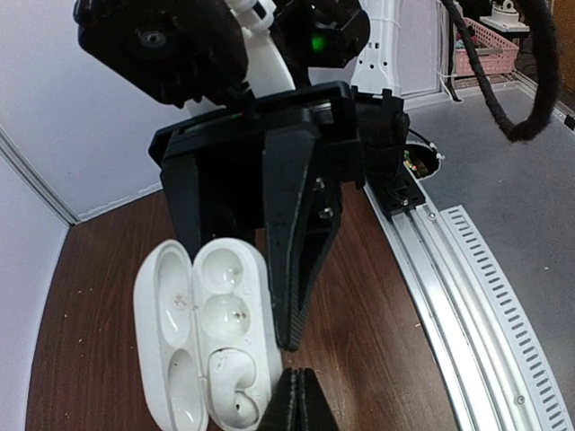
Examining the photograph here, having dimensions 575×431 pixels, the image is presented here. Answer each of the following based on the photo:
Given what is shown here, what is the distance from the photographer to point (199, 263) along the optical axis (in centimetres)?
9.4

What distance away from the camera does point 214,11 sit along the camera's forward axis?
6.2cm

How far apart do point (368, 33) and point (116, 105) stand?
0.530 meters

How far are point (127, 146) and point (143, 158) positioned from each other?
4.8 cm

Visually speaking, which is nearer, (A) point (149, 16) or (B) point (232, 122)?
(A) point (149, 16)

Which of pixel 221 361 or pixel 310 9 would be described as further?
pixel 310 9

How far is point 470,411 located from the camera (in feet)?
0.798

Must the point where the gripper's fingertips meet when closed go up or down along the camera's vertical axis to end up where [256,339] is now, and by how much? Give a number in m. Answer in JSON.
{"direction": "up", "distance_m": 0.019}

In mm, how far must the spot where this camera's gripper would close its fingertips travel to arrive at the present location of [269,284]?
35

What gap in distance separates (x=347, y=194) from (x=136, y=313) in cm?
42.5

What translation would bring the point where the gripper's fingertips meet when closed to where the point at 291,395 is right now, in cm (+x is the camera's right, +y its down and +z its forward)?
(-0.2, -0.6, -1.9)

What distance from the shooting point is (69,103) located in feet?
1.567

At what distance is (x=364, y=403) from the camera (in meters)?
0.284

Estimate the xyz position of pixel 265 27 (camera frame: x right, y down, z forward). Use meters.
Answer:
(-0.011, -0.073, 0.095)

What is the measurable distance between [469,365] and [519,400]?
0.076 m

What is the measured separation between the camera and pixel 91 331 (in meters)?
0.424

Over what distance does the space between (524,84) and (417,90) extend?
31.4 cm

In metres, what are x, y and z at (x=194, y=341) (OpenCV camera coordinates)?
(-0.031, 0.036, 0.085)

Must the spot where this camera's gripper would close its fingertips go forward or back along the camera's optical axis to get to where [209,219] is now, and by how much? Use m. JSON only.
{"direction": "forward", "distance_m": 0.023}

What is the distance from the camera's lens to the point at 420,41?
522 millimetres

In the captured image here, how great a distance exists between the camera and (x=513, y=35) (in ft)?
2.524

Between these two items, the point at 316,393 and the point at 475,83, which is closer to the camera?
the point at 316,393

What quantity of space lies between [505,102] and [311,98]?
0.662 metres

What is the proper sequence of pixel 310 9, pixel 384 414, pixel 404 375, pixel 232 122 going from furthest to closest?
pixel 404 375 → pixel 384 414 → pixel 310 9 → pixel 232 122

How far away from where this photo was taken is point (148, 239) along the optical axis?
1.731 ft

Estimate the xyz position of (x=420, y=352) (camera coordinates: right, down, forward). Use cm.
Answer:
(14.2, 14.5, 30.2)

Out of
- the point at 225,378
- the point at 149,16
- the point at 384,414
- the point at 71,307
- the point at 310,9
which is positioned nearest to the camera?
the point at 149,16
